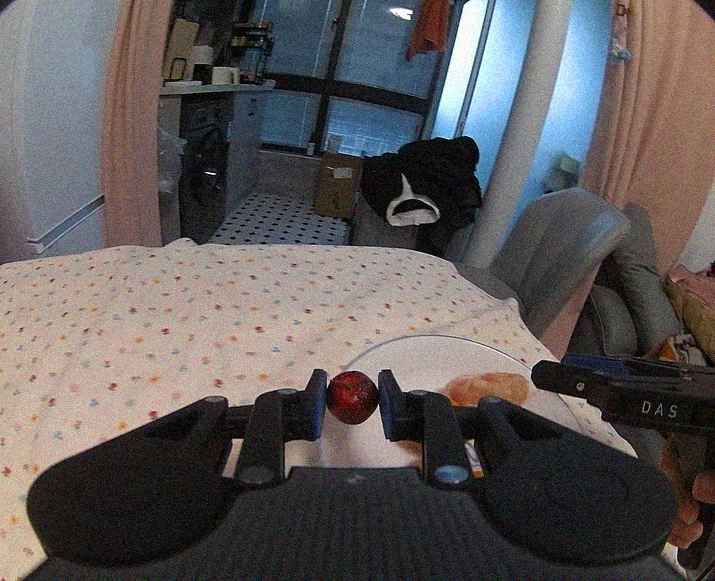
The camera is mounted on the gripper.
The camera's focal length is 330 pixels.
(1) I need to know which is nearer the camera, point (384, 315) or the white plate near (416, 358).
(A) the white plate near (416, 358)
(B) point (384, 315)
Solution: (A)
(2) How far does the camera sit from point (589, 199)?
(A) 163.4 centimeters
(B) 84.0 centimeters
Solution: (B)
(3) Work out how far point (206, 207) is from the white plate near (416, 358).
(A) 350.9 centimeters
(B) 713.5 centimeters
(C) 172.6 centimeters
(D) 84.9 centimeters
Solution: (C)
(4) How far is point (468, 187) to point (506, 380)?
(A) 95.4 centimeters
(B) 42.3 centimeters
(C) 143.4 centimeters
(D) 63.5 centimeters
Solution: (A)
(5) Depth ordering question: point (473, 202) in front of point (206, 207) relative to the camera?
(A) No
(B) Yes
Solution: (B)
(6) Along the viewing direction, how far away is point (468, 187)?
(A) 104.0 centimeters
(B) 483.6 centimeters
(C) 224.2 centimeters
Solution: (A)
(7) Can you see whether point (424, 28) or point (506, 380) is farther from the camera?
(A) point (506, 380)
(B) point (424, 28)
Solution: (B)
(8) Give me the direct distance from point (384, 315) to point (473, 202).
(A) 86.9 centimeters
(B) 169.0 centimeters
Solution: (A)
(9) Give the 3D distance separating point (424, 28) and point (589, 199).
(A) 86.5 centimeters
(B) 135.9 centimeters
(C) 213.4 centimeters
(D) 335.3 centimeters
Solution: (B)
